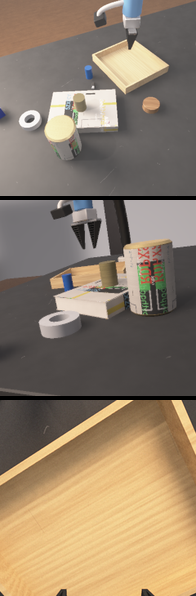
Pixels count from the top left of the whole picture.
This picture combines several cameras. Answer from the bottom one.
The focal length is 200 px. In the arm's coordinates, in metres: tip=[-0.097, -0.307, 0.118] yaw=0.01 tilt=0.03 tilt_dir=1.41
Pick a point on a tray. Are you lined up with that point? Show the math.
Tray: at (101, 510)
Spot straight below the gripper: (95, 526)
Error right in the picture ≈ 0.005 m
Error up in the picture ≈ 0.017 m
Picture right, in the arm's axes = (cos(yaw), sin(yaw)) = (cos(0.01), sin(0.01)) = (1.000, 0.010)
Picture up, in the arm's axes = (-sin(yaw), cos(yaw)) = (-0.010, 1.000)
Move = error right × picture right + error up × picture up = 0.005 × (1.000, 0.010) + 0.017 × (-0.010, 1.000) = (0.005, 0.017) m
Goal = tip + move = (-0.097, -0.307) + (0.005, 0.017) = (-0.092, -0.290) m
Distance to move = √(0.005² + 0.017²) = 0.018 m
Lined up (within 0.02 m)? 0.018 < 0.02, so yes
